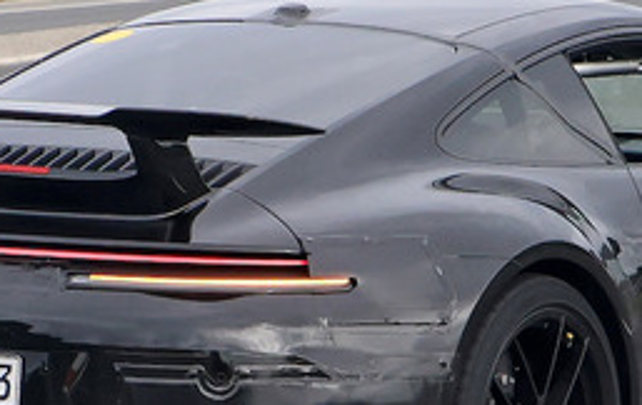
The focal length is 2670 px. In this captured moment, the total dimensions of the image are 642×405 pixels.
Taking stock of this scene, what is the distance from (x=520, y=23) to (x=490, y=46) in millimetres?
209

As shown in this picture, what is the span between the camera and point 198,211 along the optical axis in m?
5.35

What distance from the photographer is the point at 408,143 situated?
577 centimetres

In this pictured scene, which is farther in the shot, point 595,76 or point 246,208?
point 595,76

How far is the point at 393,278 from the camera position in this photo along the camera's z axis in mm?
5364

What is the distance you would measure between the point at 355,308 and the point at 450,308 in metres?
0.22

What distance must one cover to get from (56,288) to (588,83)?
5.42 ft

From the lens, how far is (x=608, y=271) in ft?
19.3

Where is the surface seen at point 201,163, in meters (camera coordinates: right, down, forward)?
(-0.25, -0.08, 5.66)

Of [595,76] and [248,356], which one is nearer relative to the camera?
[248,356]

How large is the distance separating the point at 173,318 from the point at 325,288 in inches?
12.2

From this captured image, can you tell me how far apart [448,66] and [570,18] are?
0.52 metres

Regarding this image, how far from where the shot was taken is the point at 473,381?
17.8 ft

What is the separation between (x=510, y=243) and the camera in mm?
5586

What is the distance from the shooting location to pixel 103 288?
5272 millimetres

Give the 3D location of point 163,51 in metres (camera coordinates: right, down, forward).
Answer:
(-0.38, -0.36, 6.45)

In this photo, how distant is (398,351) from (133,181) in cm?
63

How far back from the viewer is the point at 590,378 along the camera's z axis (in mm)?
5841

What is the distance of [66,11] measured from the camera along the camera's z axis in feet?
125

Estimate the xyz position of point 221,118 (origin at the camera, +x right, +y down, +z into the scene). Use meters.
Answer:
(-0.20, -0.17, 5.33)
